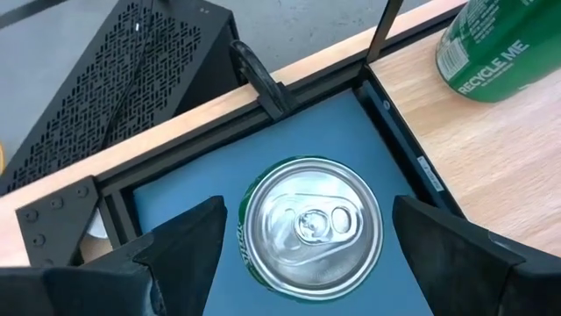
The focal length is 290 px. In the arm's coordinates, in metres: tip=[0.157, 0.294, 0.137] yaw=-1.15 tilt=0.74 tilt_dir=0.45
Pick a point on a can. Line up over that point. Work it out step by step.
Can: at (313, 227)
Spot straight below the gripper: (309, 211)
Error right in the image ~ 0.001 m
Error up in the image ~ -0.006 m
Image right, in the arm's axes = (cos(yaw), sin(yaw)) = (cos(-1.15), sin(-1.15)) = (0.408, -0.913)
Image up, in the arm's axes = (-sin(yaw), cos(yaw)) = (0.913, 0.408)
Move = error right * image right + error up * image up = 0.001 * (0.408, -0.913) + (-0.006) * (0.913, 0.408) = (-0.005, -0.003) m
New position = tip + move = (0.157, 0.294) + (-0.005, -0.003) = (0.152, 0.291) m
Length of the move = sqrt((-0.005)**2 + (-0.003)**2) = 0.006 m
Lined up before the move (within 0.02 m)? 0.006 < 0.02, so yes
